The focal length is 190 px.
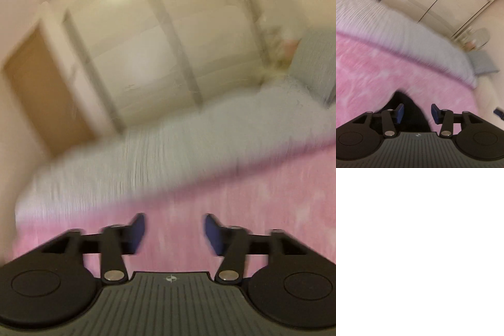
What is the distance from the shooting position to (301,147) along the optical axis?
0.578 m

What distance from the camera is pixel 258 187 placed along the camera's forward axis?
594 millimetres

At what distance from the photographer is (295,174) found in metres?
0.553

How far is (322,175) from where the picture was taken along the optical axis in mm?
486

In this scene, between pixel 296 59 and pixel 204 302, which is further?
pixel 296 59

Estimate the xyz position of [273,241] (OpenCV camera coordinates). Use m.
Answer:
(0.049, 0.033, 0.075)

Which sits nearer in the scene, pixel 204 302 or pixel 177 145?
pixel 204 302

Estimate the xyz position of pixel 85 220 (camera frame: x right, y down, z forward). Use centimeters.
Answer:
(-39.6, 24.8, 84.0)

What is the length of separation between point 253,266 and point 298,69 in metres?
0.873

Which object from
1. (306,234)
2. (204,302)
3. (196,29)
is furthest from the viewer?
(196,29)

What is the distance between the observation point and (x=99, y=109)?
75.35 inches

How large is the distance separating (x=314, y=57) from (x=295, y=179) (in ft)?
1.865

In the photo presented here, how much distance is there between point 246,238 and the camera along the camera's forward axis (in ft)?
0.269

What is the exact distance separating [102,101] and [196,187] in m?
1.608

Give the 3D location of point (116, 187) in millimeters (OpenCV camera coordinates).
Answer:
(-214, 78, 782)

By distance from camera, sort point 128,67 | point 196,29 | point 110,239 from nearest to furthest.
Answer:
point 110,239
point 196,29
point 128,67

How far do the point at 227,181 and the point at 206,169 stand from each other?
0.092m

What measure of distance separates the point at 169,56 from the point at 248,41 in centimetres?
77.0

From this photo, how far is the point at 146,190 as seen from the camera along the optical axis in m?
0.729

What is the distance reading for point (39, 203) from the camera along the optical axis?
0.945 m

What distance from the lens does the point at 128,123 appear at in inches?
78.72

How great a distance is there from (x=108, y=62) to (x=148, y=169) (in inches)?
57.47

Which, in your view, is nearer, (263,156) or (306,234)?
(306,234)
